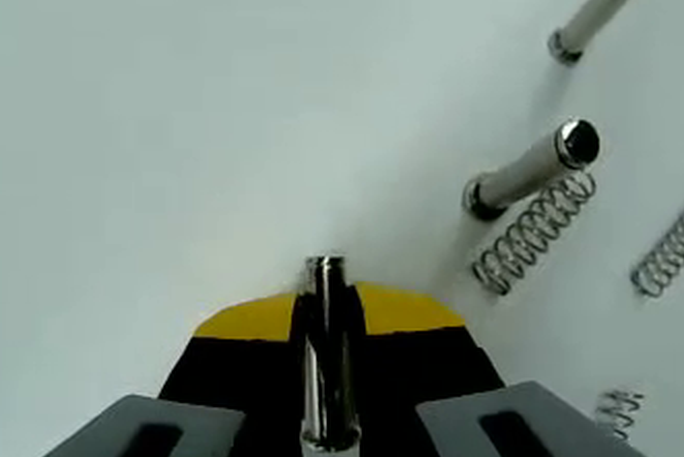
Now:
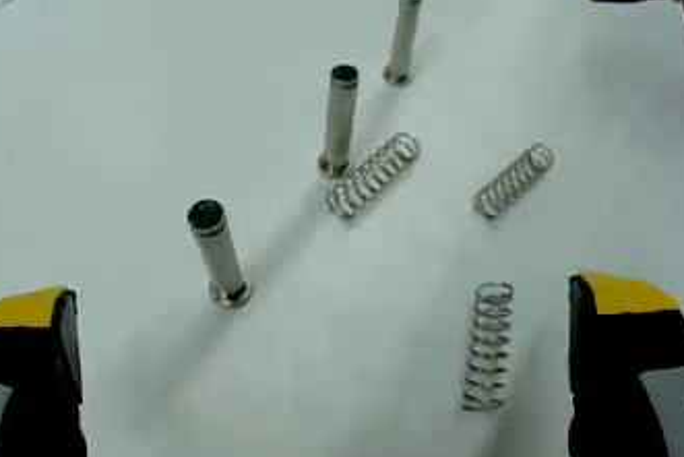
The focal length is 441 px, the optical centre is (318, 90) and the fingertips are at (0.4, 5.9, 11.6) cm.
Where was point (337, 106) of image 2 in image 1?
[545, 161]
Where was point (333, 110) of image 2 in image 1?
[538, 161]
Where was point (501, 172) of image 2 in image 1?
[663, 236]
